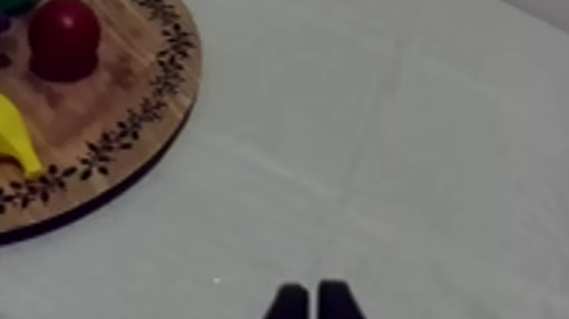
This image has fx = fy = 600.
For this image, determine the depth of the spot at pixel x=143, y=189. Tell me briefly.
Looks like 32.4cm.

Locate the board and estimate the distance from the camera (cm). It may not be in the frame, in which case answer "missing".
x=135, y=74, 37.4cm

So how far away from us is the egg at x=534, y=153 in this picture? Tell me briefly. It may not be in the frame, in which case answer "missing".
missing

